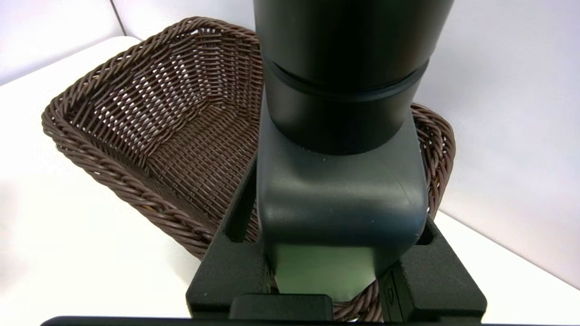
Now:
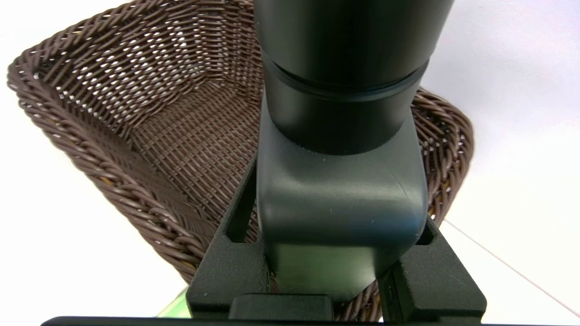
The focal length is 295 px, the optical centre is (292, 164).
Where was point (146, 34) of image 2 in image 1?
[153, 70]
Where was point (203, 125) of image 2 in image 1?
[212, 146]
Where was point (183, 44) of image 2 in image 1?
[186, 75]
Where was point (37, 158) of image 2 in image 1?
[62, 193]
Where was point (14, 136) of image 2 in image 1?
[36, 175]
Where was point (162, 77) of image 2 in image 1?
[170, 107]
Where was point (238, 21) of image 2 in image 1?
[235, 50]
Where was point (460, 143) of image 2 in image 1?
[443, 144]
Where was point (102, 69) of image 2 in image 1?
[118, 106]
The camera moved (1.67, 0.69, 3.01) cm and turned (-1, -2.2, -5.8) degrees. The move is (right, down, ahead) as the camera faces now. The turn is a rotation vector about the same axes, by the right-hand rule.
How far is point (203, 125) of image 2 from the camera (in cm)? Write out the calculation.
Same point in image 1: (212, 146)
Lens distortion: small
With the camera's turn undone = (212, 146) rotated by (1, 2.2, 5.8) degrees = (226, 134)
Disparity in x = 226 − 203 = 23 px
Pixels from centre = 226 − 292 = -66 px
Depth = (focal length × move right − pixels from centre × move ahead) ÷ disparity = (295 × 1.67 − (-66) × 3.01) ÷ 23 = (492.65 − (-198.66)) ÷ 23 = 691.31 ÷ 23 = 30.1 cm
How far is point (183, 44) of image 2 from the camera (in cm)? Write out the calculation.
Same point in image 1: (186, 75)
Lens distortion: small
With the camera's turn undone = (186, 75) rotated by (1, 2.2, 5.8) degrees = (208, 61)
Disparity in x = 208 − 183 = 25 px
Pixels from centre = 208 − 292 = -84 px
Depth = (focal length × move right − pixels from centre × move ahead) ÷ disparity = (295 × 1.67 − (-84) × 3.01) ÷ 25 = (492.65 − (-252.84)) ÷ 25 = 745.49 ÷ 25 = 29.8 cm
